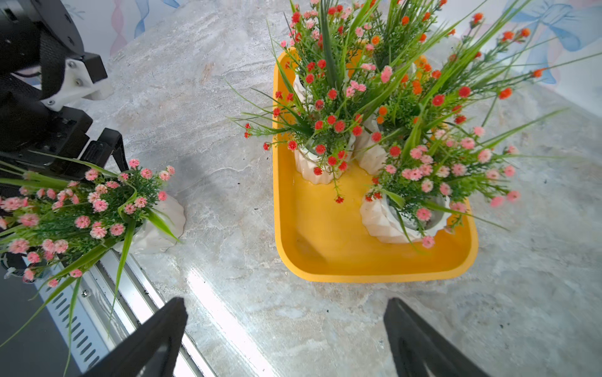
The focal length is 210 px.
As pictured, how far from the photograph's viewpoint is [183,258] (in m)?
0.345

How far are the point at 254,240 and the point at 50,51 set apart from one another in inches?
11.37

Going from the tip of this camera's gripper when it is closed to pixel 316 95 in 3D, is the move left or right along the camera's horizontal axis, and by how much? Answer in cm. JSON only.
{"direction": "right", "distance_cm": 3.2}

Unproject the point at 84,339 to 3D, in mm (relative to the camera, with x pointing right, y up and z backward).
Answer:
(-295, -204, -306)

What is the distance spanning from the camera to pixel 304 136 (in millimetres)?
262

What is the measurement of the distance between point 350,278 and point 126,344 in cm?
23.7

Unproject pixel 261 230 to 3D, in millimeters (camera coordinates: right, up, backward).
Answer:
(-44, -66, -356)

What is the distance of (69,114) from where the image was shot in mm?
216

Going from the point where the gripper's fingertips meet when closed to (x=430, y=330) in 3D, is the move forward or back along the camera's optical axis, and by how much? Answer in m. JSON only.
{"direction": "back", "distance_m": 0.024}

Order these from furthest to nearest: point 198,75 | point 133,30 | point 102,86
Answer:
point 133,30 > point 198,75 > point 102,86

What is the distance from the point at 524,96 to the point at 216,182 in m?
0.634

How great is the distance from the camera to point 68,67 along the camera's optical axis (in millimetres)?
173

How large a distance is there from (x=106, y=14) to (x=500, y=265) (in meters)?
0.936

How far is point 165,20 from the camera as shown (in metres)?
0.521

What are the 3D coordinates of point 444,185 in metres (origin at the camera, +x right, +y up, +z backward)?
(0.150, 0.003, -0.202)

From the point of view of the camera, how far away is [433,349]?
2.55 inches

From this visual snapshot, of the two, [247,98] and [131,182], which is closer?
[131,182]

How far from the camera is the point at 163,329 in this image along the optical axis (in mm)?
78

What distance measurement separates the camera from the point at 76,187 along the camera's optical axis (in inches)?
8.82

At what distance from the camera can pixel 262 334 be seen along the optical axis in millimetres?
311

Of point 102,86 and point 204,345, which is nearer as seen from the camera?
point 102,86

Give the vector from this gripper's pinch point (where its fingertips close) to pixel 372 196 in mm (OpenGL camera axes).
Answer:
(102, 42, -160)

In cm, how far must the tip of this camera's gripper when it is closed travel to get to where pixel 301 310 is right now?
25.5

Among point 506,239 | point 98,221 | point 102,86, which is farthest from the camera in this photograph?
point 506,239

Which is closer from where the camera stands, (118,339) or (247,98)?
(118,339)

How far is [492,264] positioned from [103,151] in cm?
56.3

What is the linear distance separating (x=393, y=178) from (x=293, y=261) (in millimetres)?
161
